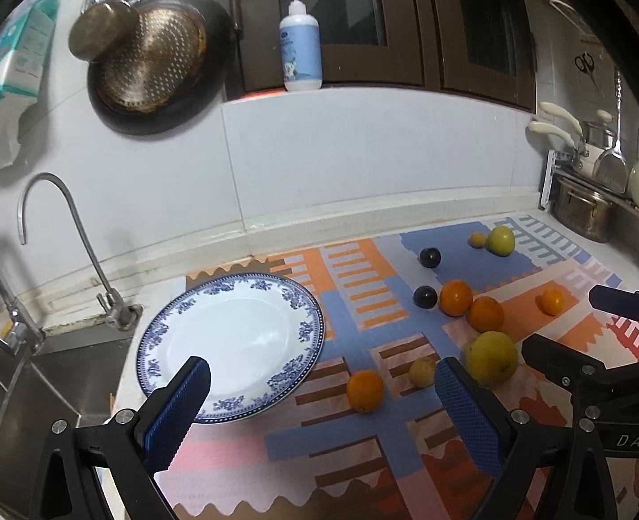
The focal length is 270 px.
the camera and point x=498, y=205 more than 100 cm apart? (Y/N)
N
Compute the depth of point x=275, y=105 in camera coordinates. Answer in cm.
34.8 cm
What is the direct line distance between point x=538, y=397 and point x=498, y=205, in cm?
46.9 cm
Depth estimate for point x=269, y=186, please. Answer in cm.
40.8 cm
